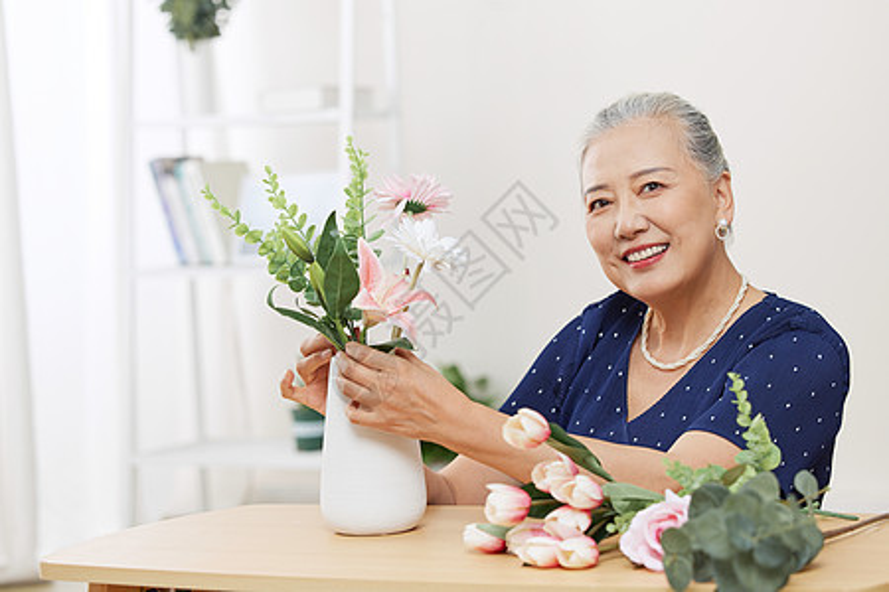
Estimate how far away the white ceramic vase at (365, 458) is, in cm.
232.6
